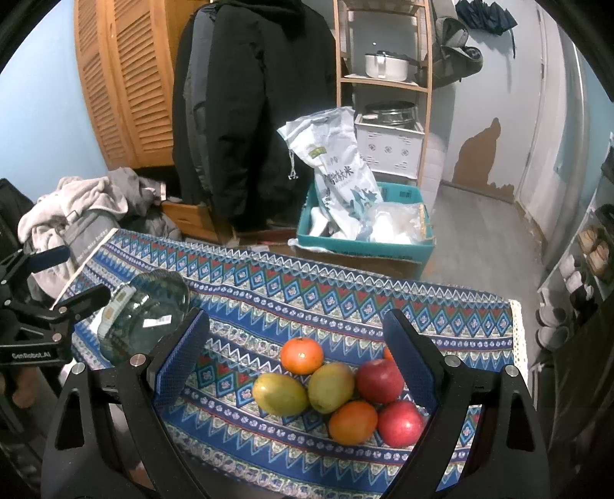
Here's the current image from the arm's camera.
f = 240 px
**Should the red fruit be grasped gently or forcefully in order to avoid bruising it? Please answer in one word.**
Gently.

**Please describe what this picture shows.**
The picture shows an open gripper above a table covered with a patterned blue cloth, on which several round fruits and a transparent lid-like object rest, with hanging clothes, a shelving rack and a teal bin in the background.

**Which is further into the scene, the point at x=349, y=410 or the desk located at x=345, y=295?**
desk located at x=345, y=295

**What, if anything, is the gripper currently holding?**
The gripper is not holding anything.

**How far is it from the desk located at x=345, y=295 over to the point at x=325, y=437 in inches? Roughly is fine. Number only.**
10

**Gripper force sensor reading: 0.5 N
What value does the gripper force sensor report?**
The gripper force sensor reports 0.5 N.

